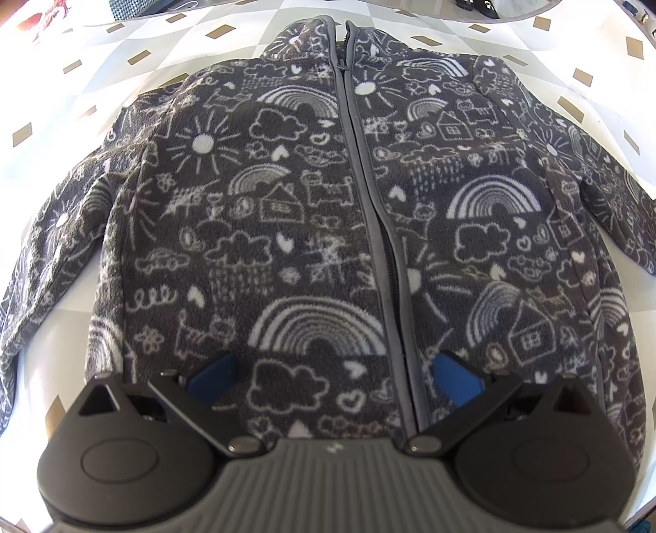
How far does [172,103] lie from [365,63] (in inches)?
6.61

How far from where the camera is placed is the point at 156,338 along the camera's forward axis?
14.1 centimetres

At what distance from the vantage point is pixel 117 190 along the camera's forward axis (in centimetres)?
15.8

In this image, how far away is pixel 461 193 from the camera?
0.629 ft

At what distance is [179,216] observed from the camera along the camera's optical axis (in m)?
0.165

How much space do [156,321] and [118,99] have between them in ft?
1.207

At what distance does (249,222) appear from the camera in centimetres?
16.8

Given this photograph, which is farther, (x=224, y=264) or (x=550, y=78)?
(x=550, y=78)

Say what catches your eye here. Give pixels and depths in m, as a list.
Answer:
- dark grey doodle-print fleece jacket (328, 213): 0.179 m

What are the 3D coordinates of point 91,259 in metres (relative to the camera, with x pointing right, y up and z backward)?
(-0.175, 0.018, -0.170)

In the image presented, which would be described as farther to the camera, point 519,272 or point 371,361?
point 519,272

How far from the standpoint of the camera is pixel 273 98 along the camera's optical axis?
19.9 cm

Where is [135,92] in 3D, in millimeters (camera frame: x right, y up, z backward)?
(-267, 257, -286)

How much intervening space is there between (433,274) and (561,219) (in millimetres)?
130

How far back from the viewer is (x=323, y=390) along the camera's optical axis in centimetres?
14.3

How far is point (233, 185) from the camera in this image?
18.0 centimetres

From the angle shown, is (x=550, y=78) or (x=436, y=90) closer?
(x=436, y=90)

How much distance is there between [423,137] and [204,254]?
0.571 ft
